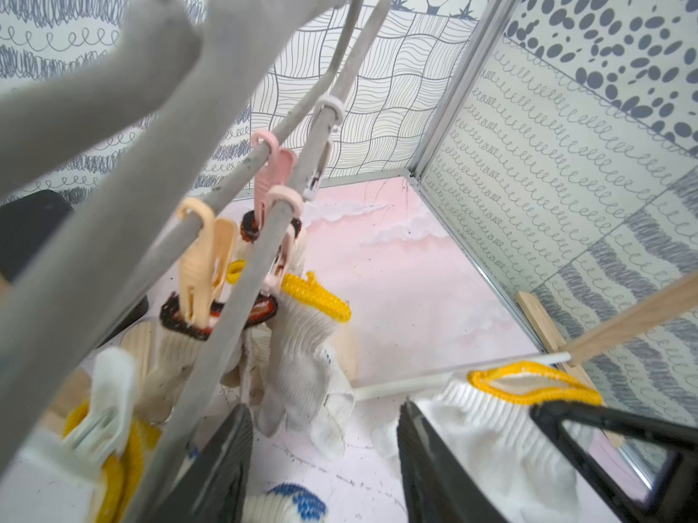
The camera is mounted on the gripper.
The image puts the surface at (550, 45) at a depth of 17.8 in.
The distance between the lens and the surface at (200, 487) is 2.4 in.
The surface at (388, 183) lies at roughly 24.5 in from the camera.
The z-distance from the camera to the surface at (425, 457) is 2.9 in.
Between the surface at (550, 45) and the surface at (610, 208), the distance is 9.3 in.
